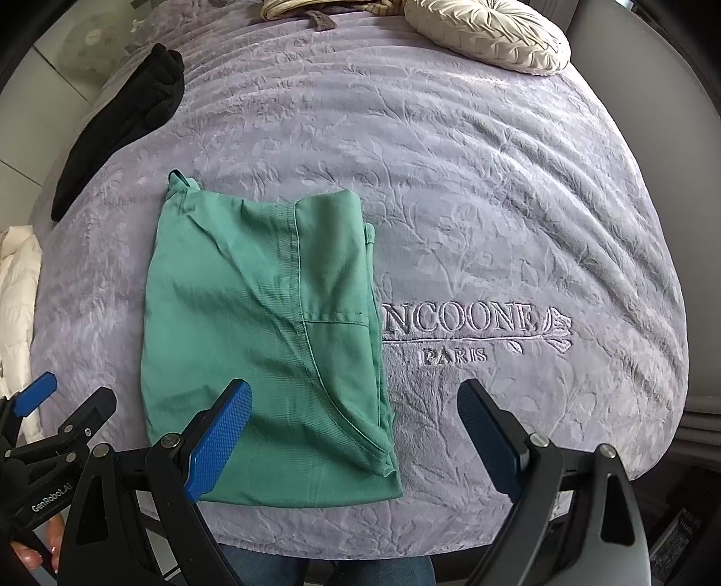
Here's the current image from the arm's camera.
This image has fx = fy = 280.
Q1. Out of pixel <413, 386> and pixel <476, 177>, which one is the farther away?
A1. pixel <476, 177>

Q2. Quick one: depth of pixel <364, 203> (meters)?
A2. 0.277 metres

Q3. What is the depth separation between pixel <298, 224> and pixel <366, 94>, the farther of the two (meters)?
A3. 0.062 metres

Q4. what depth is pixel <492, 335> at
(Unit: meters)
A4. 0.230 metres

Q5. distance camera pixel <286, 508>
(Unit: meters)
A5. 0.198 metres

Q6. If I drew a straight line from pixel <364, 203> to pixel <476, 177>, how long would it be (meters)?
A6. 0.136 metres

Q7. Pixel <298, 224> to pixel <366, 94>, how far (meters)?
A7. 0.235 metres

